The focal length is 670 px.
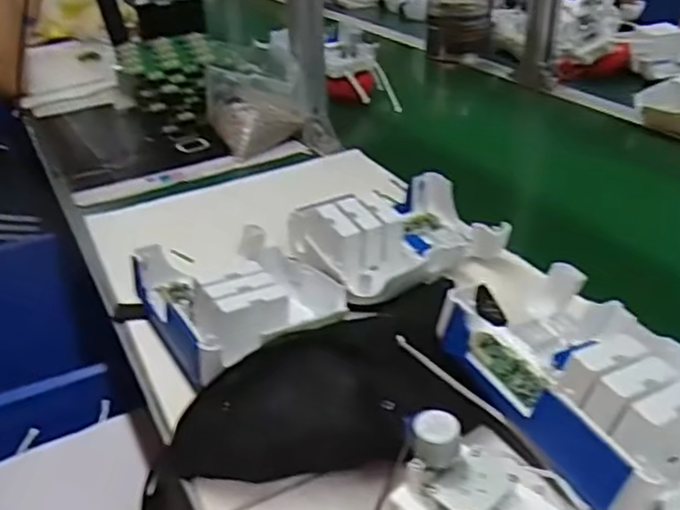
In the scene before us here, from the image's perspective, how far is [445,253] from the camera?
633mm

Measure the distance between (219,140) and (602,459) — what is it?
0.730 m

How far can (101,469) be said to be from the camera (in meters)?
0.757

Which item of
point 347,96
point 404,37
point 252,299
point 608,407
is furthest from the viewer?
point 404,37

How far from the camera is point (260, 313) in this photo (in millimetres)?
544

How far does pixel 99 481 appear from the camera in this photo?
2.495 feet

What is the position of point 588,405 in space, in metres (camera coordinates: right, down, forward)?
(0.160, 0.097, 0.439)

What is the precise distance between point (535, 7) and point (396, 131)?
1.017 ft

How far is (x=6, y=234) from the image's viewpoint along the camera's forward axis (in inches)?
54.83

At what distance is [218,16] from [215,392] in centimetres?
256.4

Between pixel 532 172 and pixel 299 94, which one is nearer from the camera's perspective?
pixel 299 94

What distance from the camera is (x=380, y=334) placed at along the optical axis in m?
0.500

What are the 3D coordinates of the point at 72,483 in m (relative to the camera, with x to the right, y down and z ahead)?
(-0.305, 0.261, 0.751)

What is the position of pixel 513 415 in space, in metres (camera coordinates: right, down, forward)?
(0.119, 0.109, 0.463)

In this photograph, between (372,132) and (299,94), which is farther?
(372,132)

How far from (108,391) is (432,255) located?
49.1 centimetres

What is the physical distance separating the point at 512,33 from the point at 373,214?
0.839m

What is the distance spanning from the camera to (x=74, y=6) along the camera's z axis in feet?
5.374

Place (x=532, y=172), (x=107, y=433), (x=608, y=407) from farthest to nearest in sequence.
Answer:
(x=532, y=172) > (x=107, y=433) > (x=608, y=407)

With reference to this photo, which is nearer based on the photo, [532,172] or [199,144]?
[199,144]

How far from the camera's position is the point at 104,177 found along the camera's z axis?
932mm

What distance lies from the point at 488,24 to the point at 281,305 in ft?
3.258

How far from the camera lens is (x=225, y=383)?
476 millimetres
